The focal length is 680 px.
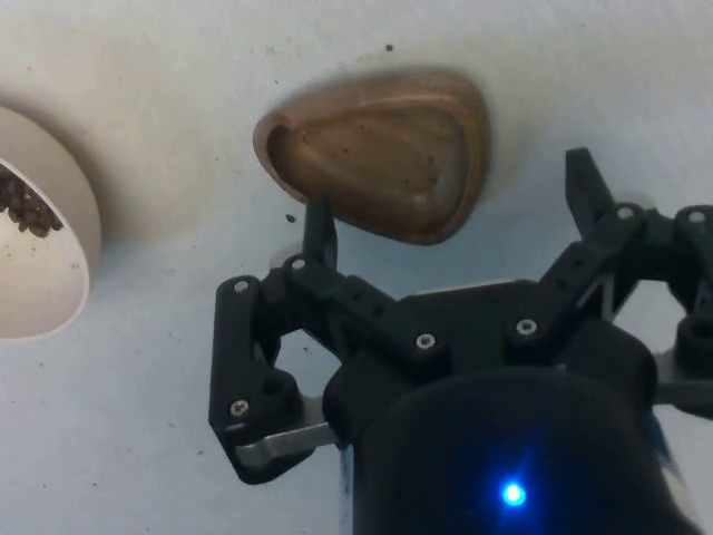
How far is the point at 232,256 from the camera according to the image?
0.348 meters

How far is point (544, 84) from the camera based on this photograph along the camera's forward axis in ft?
0.876

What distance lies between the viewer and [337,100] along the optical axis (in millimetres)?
271

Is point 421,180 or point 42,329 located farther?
point 42,329

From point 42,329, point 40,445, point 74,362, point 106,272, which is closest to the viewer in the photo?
point 42,329

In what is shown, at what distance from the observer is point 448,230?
11.76 inches

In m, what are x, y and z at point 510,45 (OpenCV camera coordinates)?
(0.058, -0.089, 0.259)

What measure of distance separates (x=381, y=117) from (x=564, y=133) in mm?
75

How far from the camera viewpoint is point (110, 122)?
0.303m

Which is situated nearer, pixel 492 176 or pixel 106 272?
pixel 492 176

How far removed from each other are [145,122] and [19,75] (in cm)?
5.5

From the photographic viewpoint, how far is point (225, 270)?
13.97 inches

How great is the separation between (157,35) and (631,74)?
186mm

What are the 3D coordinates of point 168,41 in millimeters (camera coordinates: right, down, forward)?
(-76, -96, 275)

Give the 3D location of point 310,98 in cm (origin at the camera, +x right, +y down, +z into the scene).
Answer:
(-2.0, -7.4, 27.8)

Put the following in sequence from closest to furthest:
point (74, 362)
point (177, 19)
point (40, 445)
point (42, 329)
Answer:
point (177, 19), point (42, 329), point (74, 362), point (40, 445)

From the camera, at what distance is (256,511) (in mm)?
518

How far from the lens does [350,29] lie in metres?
0.262

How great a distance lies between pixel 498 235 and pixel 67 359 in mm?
275

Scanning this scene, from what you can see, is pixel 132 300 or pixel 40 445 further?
pixel 40 445

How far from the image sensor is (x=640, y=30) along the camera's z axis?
24.9 cm

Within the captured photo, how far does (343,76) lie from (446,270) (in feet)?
0.363

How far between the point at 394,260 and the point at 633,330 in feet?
0.419
